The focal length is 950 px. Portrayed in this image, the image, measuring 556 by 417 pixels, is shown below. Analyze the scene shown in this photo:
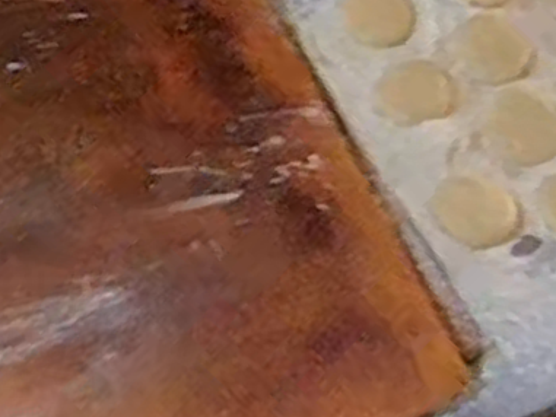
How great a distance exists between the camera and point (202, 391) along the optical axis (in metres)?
0.60

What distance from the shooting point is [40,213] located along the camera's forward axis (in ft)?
2.17

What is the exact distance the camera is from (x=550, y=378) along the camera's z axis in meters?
0.63

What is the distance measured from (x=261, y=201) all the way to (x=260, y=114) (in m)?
0.07

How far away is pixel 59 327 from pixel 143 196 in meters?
0.11

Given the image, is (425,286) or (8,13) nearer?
(425,286)

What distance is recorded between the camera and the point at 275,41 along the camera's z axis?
0.74 metres

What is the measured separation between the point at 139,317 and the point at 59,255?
0.242ft

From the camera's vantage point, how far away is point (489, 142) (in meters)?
0.71

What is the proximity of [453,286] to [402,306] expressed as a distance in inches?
1.70

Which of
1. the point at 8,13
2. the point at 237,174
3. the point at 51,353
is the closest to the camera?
the point at 51,353

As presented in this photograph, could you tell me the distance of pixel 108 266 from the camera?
2.120ft

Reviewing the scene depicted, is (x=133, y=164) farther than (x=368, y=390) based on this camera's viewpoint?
Yes

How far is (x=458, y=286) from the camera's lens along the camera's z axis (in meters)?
0.66

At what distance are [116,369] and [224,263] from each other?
10.2 centimetres

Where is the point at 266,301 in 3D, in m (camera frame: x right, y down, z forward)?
(-0.008, 0.061, 0.638)

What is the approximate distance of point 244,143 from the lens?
0.69m

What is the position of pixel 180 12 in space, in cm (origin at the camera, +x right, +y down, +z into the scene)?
(-7.7, -15.5, 74.2)

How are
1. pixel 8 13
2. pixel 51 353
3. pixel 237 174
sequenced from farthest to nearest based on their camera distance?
pixel 8 13 > pixel 237 174 > pixel 51 353

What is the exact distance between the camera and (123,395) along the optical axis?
600mm

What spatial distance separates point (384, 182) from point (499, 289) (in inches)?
4.29

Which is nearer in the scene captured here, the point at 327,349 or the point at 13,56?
the point at 327,349

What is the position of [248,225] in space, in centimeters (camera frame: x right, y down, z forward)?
(-2.0, 1.1, 66.1)
